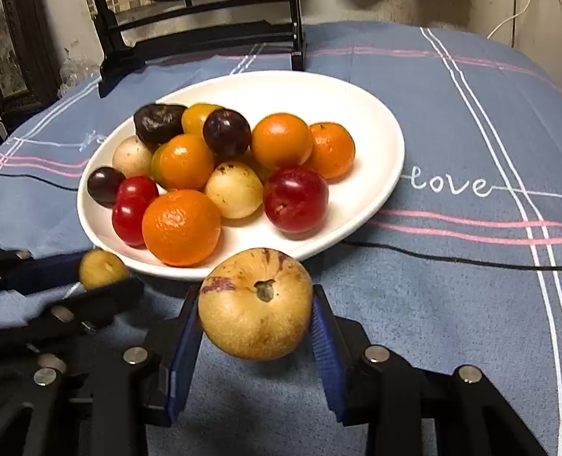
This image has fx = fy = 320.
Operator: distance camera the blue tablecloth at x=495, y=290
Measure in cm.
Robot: 15.3 cm
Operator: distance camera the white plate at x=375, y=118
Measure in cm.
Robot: 24.1 cm
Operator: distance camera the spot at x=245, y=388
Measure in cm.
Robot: 14.1 cm
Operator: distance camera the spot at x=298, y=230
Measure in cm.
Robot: 18.2 cm
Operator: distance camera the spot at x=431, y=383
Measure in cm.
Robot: 7.4 cm
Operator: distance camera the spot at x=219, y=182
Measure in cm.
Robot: 18.6 cm
